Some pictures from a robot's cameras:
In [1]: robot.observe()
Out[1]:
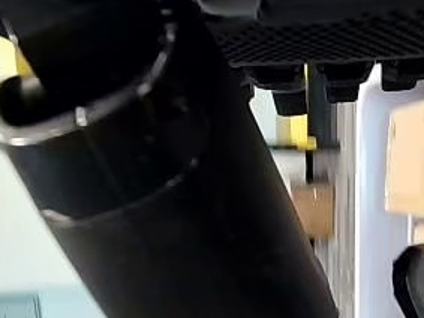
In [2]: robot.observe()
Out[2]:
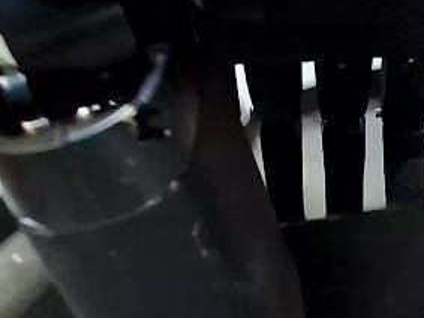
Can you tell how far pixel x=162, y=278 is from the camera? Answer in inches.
approx. 2.4 inches
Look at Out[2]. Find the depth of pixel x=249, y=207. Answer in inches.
approx. 2.5 inches
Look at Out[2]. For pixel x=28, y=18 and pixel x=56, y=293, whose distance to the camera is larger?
pixel x=56, y=293
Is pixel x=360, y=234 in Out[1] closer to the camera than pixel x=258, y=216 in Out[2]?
nope
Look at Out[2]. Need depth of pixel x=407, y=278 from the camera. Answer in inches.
approx. 3.2 inches
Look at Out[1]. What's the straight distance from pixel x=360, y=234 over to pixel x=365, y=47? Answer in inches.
approx. 23.6 inches
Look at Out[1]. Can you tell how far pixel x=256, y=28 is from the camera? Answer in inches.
approx. 2.8 inches
